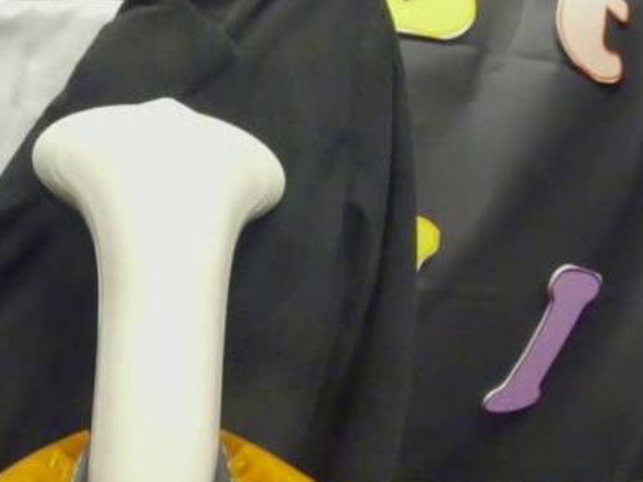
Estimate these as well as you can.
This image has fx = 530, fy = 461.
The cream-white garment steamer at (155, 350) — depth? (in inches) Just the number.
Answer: 4.7
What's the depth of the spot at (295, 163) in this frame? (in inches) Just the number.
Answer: 10.3
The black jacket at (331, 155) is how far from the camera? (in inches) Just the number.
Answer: 10.6
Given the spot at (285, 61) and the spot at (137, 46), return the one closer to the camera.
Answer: spot at (137, 46)
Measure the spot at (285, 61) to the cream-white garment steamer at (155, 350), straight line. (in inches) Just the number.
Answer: 8.0
